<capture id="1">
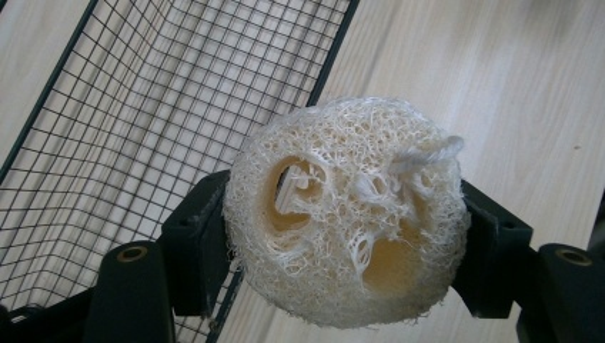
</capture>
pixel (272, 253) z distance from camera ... 6.7 cm
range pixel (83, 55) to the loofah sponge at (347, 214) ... 29.3 cm
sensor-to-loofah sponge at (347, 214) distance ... 6.5 cm
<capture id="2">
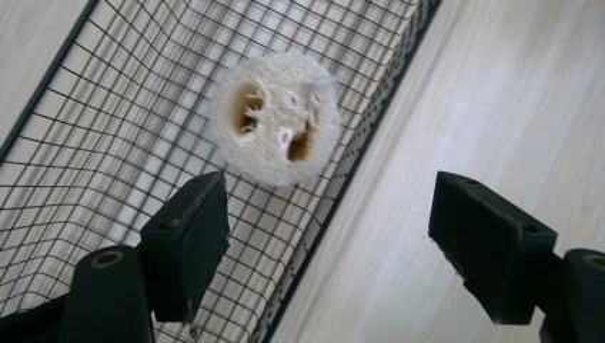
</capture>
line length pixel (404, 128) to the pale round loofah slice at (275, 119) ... 11.9 cm
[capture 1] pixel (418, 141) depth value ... 6.4 cm
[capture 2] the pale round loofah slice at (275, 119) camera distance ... 14.0 cm
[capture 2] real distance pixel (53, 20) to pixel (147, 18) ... 6.7 cm
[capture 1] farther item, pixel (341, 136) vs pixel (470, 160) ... Pixel (470, 160)
